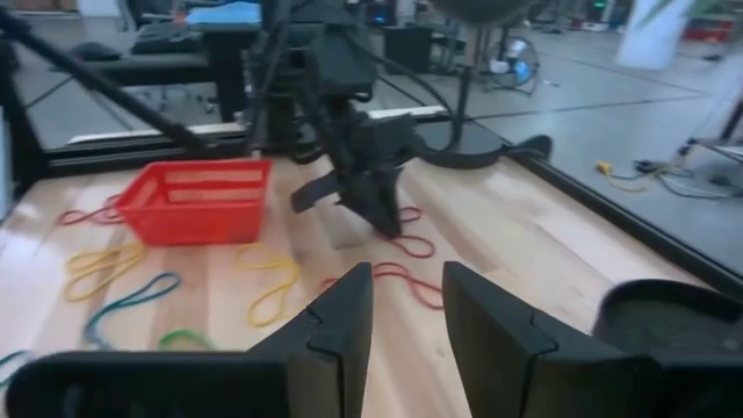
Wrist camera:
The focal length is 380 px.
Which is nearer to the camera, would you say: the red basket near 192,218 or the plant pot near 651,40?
The red basket sits closer.
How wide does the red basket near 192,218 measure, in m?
Around 0.153m across.
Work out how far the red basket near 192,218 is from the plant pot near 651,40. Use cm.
I'd say 576.9cm.
